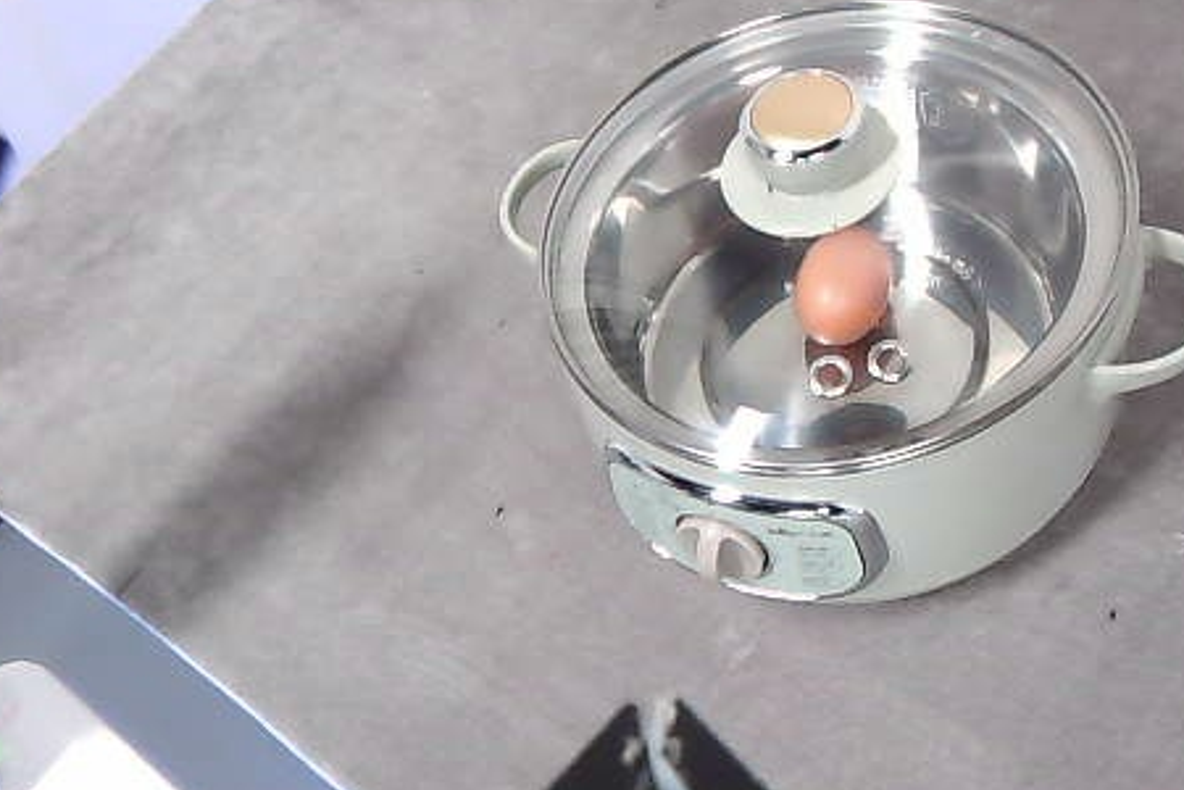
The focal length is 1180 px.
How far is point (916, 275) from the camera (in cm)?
58.2
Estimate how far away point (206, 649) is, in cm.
61.3
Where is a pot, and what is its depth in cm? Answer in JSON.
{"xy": [924, 496], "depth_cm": 44.5}
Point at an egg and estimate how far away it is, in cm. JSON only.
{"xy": [843, 288], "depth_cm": 52.3}
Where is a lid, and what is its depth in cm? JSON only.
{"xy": [977, 169], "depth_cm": 52.4}
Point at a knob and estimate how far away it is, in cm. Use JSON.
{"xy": [806, 132], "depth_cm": 43.1}
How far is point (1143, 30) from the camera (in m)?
0.672
